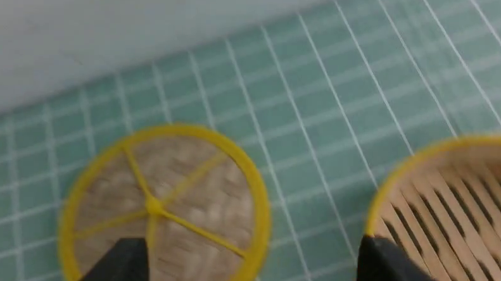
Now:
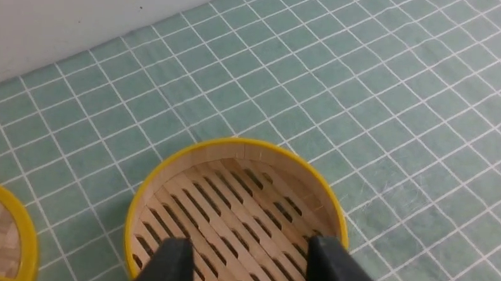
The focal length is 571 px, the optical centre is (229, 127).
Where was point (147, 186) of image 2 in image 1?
[394, 178]
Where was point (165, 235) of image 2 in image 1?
[409, 241]
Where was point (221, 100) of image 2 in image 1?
[491, 83]
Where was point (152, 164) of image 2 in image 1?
[397, 150]
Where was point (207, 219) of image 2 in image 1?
[462, 234]
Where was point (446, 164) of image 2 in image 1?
out of view
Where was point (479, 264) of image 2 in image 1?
out of view
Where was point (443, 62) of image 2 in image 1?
out of view
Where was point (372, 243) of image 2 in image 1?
out of view
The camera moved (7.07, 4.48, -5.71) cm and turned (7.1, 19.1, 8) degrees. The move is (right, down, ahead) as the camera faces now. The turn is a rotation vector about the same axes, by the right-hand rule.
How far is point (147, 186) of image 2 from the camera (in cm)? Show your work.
Same point in image 1: (394, 178)
Lens distortion: small
Without the rotation = (394, 178) rotated by (-7.1, -19.1, -8) degrees = (211, 237)
Shift in x = 211 - 147 = 64 px
Pixels from centre = 211 - 229 = -18 px
Depth = (focal length × move right - pixels from centre × move ahead) / shift = (571 × 7.07 - (-18) × (-5.71)) / 64 = (4036.97 - 102.78) / 64 = 3934.19 / 64 = 61.5 cm
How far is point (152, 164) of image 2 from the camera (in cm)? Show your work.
Same point in image 1: (397, 150)
Lens distortion: small
Without the rotation = (397, 150) rotated by (-7.1, -19.1, -8) degrees = (210, 210)
Shift in x = 210 - 152 = 58 px
Pixels from centre = 210 - 229 = -19 px
Depth = (focal length × move right - pixels from centre × move ahead) / shift = (571 × 7.07 - (-19) × (-5.71)) / 58 = (4036.97 - 108.49) / 58 = 3928.48 / 58 = 67.7 cm
